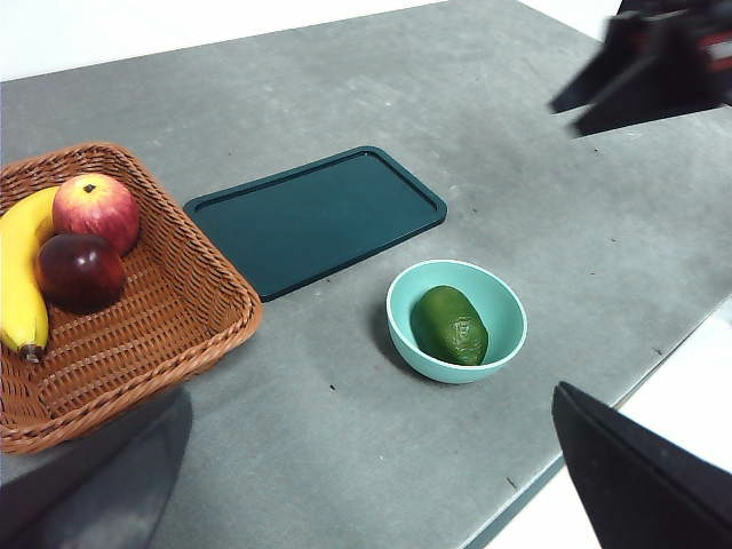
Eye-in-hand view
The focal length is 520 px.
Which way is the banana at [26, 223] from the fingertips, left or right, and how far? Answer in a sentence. Taken left-right from the claw, the banana at [26, 223] is located 29.7 centimetres to the left.
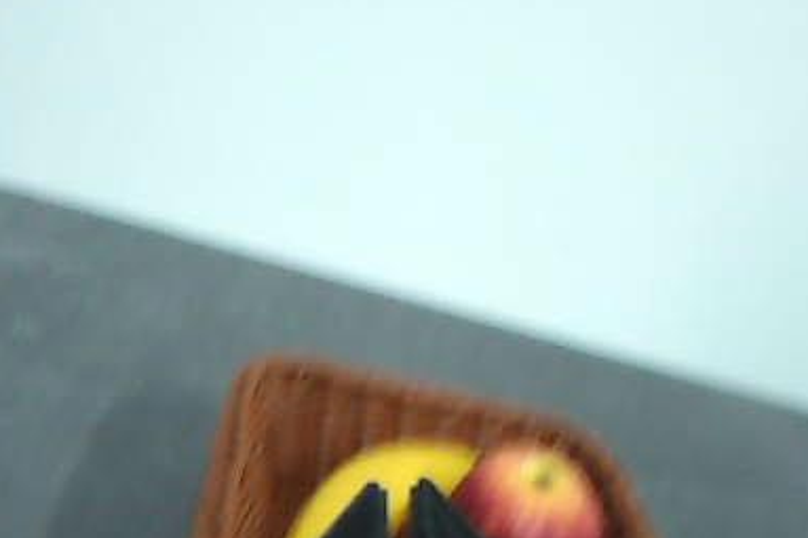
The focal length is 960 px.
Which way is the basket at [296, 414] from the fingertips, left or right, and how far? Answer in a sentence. Taken left-right from the claw, the basket at [296, 414] is located 5.0 centimetres to the left.
